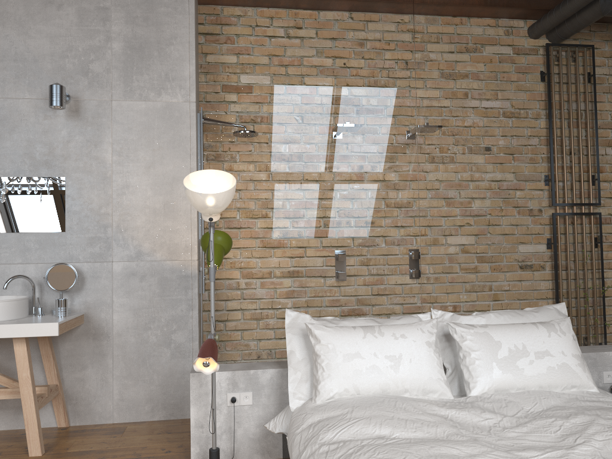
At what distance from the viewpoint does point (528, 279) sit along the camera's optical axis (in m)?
3.42

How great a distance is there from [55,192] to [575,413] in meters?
3.35

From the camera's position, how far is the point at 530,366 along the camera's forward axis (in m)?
2.73

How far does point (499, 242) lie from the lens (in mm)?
3406

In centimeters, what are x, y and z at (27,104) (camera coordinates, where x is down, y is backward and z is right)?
(-86, -363, -191)

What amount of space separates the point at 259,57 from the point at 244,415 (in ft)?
6.89

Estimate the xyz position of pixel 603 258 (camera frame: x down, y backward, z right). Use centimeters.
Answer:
(19, -351, 197)

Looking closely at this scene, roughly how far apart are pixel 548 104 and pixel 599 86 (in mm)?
397

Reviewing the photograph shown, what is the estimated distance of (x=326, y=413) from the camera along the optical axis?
2.44 meters

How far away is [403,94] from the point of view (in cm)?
336

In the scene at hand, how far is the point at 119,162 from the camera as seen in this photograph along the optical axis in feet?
12.2

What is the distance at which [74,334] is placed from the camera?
3614 millimetres

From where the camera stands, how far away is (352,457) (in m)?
1.94

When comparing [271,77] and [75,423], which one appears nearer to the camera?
[271,77]

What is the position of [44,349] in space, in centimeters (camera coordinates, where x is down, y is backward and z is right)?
(80, -351, -173)

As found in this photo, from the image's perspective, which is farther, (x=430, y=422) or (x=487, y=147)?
(x=487, y=147)

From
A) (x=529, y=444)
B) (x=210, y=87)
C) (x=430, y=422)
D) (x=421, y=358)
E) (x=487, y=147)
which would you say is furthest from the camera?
(x=487, y=147)

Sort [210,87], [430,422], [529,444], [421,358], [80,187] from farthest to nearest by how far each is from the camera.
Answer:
[80,187], [210,87], [421,358], [430,422], [529,444]

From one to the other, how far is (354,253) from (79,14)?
254 cm

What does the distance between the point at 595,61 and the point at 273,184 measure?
2.33 metres

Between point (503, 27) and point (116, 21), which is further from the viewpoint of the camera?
point (116, 21)

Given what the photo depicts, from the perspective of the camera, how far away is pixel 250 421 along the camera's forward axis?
2.93 metres

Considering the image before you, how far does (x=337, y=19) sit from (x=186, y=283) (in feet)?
6.66
